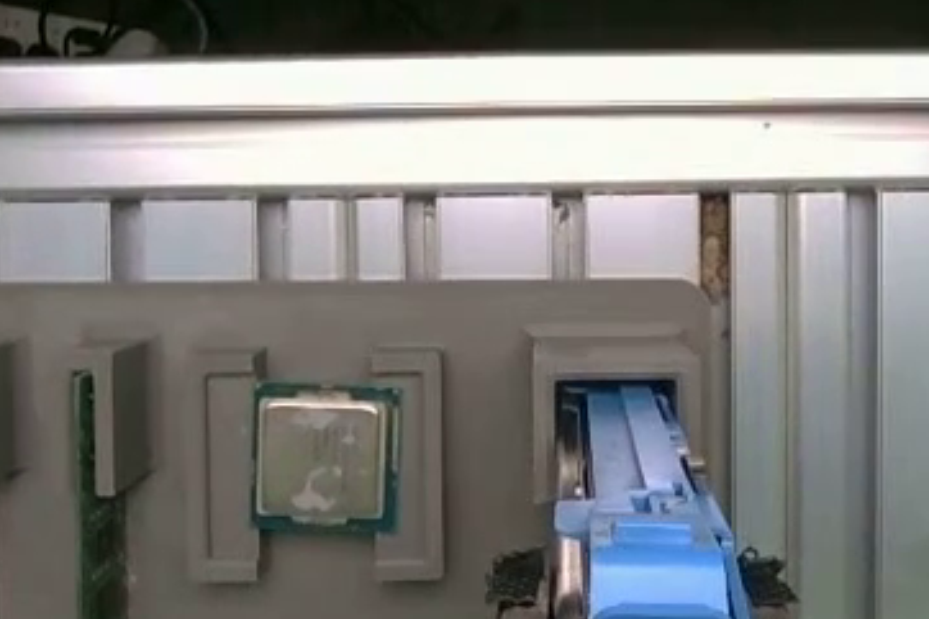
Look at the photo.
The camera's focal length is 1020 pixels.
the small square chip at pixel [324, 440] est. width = 3.5 centimetres
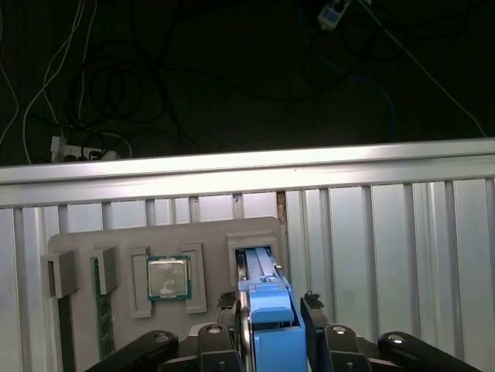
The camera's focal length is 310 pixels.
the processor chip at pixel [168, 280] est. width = 3.5 centimetres
